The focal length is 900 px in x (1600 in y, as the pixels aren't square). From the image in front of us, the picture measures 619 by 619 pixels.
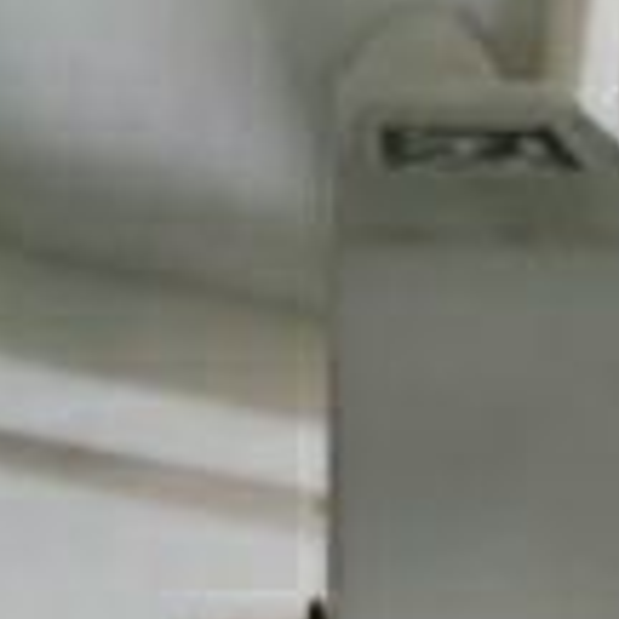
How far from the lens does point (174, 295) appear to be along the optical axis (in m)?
0.16

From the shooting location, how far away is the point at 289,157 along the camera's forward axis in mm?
161

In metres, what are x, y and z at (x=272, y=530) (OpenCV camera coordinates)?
(-0.006, 0.020, 0.149)

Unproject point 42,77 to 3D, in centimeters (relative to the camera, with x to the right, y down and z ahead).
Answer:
(-4.4, -2.2, 15.9)

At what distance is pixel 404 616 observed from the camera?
69 mm

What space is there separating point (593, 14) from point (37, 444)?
92mm

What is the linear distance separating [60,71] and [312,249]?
0.04 metres

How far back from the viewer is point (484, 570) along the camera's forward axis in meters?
0.07

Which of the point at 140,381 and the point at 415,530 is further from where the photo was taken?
the point at 140,381

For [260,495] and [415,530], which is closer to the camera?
[415,530]

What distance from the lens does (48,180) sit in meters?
0.16

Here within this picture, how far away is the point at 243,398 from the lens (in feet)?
0.48

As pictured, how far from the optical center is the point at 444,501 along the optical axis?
2.66 inches

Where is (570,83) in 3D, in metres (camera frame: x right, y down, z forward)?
(0.040, -0.020, 0.136)

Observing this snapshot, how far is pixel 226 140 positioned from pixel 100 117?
2.1 cm

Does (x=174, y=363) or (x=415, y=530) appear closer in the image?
(x=415, y=530)

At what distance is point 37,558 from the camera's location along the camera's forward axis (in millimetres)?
151

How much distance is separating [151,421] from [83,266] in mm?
28

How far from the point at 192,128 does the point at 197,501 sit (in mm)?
37

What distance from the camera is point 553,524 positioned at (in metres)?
0.07
